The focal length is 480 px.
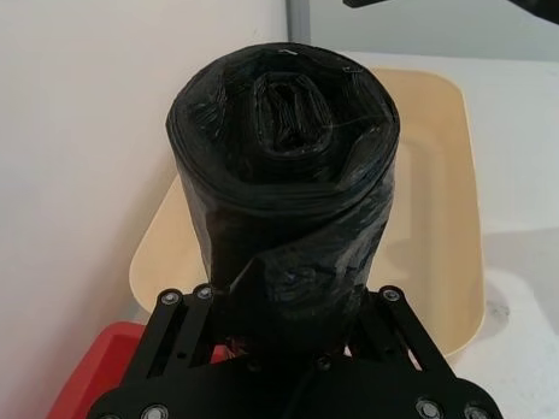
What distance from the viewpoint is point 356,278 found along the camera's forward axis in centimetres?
11.0

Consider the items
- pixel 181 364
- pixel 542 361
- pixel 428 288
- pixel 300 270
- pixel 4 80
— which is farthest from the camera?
pixel 428 288

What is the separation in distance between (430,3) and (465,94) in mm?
248

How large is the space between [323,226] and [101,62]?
12.02 inches

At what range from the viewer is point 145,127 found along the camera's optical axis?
0.41m

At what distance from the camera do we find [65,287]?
326mm

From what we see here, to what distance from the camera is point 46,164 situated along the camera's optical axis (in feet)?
0.96

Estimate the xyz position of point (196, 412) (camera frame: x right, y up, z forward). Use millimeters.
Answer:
(-18, -44, 103)

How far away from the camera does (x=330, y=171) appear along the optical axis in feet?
0.33

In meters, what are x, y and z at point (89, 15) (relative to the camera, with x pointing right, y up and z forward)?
(-0.131, 0.134, 0.319)

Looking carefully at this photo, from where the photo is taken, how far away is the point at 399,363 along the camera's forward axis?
12.8 cm

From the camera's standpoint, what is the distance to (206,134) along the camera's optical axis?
9.9cm

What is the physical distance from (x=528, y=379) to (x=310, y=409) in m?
0.34

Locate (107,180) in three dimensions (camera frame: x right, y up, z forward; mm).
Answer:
(-134, 23, 364)

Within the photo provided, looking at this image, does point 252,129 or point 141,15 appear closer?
point 252,129

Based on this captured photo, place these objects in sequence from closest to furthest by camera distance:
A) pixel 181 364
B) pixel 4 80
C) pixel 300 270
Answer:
pixel 300 270, pixel 181 364, pixel 4 80

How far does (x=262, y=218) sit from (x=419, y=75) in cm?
51.7

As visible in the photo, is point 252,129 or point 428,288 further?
point 428,288

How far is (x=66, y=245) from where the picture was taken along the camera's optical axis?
1.060 ft

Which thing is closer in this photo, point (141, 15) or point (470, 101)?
point (141, 15)

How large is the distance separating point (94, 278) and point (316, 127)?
0.31 m

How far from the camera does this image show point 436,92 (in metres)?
0.55

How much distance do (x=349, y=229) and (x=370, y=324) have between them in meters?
0.06
